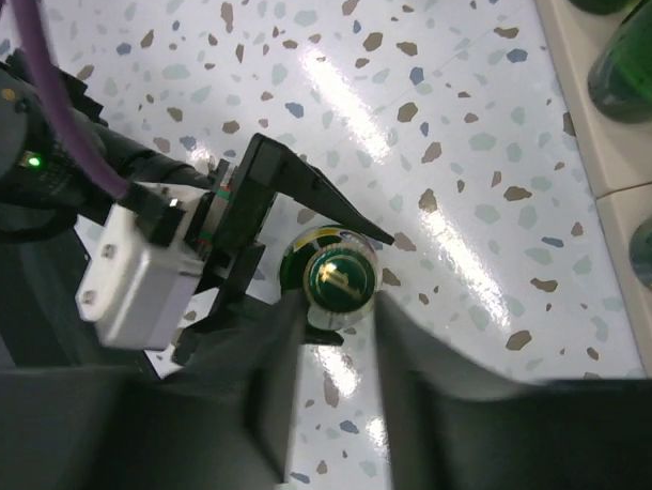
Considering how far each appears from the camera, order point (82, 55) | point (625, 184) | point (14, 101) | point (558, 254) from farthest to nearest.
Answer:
point (82, 55) > point (558, 254) > point (625, 184) > point (14, 101)

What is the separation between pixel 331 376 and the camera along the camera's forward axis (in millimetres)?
343

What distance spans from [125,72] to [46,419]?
45.1 cm

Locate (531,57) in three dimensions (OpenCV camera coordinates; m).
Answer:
(0.167, -0.152, 0.334)

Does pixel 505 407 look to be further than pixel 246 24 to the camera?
No

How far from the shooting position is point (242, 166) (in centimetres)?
20.5

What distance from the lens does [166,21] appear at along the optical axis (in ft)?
1.328

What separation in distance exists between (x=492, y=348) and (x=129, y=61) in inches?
16.44

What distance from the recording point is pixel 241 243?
0.842 feet

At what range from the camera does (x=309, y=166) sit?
0.230 m

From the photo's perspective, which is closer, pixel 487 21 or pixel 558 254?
pixel 558 254

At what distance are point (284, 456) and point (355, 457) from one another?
0.868ft

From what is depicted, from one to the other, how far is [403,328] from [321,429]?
27.1 cm

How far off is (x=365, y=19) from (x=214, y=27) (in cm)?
14.1

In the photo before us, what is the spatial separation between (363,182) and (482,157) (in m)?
0.098

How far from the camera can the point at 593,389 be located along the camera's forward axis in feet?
0.105

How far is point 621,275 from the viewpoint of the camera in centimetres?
29.6

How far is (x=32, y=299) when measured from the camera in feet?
1.302

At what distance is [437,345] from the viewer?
0.307ft

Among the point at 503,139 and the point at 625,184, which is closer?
the point at 625,184

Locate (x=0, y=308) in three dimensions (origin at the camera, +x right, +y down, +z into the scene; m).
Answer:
(-0.308, 0.060, 0.403)

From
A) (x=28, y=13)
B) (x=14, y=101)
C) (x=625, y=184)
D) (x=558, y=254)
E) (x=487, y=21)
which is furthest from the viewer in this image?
(x=487, y=21)

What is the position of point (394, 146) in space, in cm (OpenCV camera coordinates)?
(5.8, -8.2, 35.0)
